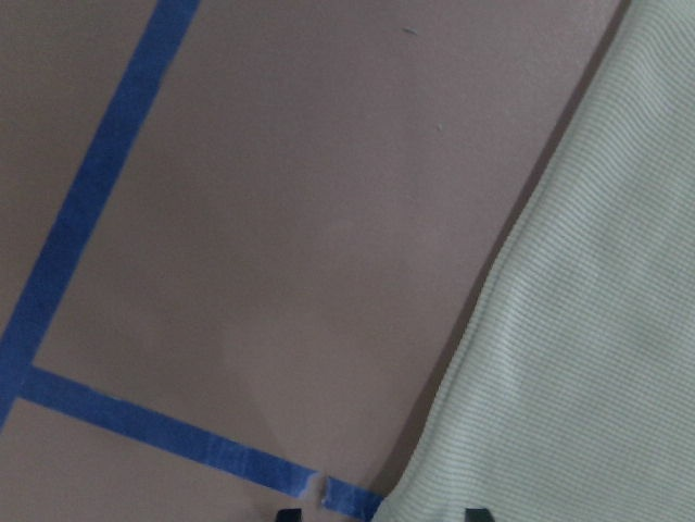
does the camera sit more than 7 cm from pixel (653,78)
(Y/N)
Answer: Y
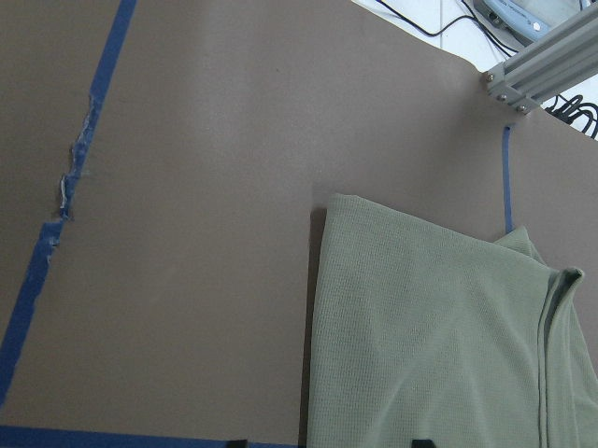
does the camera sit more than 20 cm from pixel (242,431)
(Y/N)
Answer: Y
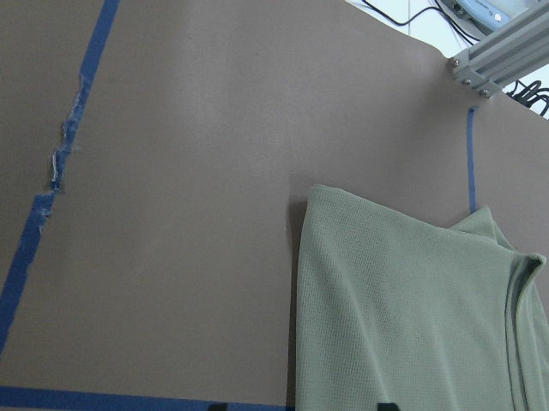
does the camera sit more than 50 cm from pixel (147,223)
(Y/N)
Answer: N
